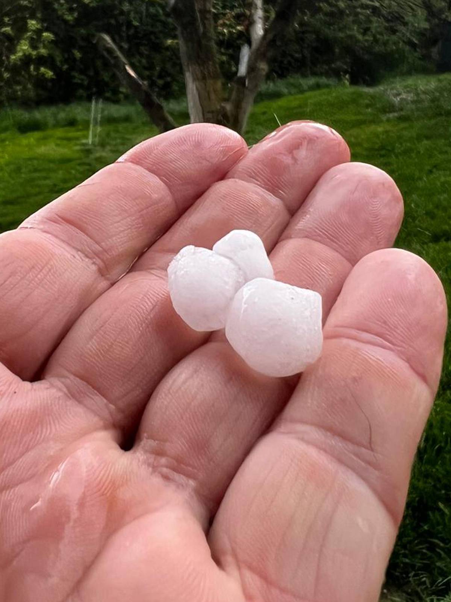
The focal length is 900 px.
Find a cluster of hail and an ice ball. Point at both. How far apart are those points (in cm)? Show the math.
Cluster of hail: at (247, 303), depth ~ 12.4 cm
Ice ball: at (276, 326), depth ~ 12.2 cm
Offset across the image ~ 0.5 cm
Depth offset = 12.4 - 12.2 = 0.2 cm
Straight-line distance = sqrt(offset across the image**2 + depth offset**2) = sqrt(0.5**2 + 0.2**2) = 0.5 cm
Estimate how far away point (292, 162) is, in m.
0.152
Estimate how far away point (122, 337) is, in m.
0.131
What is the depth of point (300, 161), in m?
0.152
